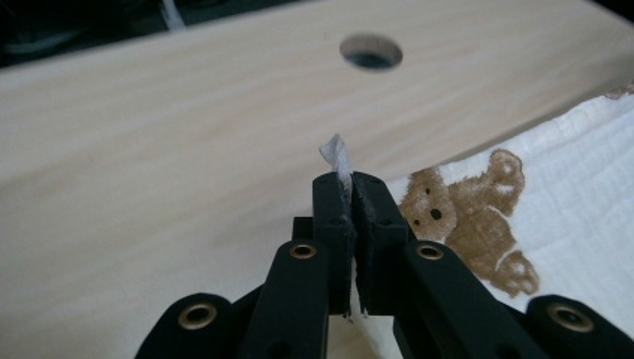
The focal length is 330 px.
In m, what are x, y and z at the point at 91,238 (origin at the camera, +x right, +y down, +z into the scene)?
(-0.110, 0.029, 0.158)

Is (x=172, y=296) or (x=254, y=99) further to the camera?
(x=254, y=99)

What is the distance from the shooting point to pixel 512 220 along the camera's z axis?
6.84 inches

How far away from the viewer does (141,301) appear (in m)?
0.14

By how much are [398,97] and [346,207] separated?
156mm

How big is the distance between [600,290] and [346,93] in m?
0.18

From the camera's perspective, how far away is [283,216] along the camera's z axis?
17.0 centimetres

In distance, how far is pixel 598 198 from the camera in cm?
18.2

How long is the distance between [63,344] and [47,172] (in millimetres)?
95

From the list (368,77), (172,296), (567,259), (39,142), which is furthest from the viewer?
(368,77)

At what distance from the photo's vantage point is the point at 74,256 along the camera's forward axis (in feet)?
0.50

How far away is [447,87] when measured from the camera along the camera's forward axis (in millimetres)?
235

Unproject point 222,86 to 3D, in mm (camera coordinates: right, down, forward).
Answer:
(-65, -64, 221)

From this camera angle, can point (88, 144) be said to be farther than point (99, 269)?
Yes

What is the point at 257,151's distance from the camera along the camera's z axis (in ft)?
0.63

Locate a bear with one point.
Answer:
[470,217]

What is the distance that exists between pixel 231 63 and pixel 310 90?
63 mm

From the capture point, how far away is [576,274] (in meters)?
0.16
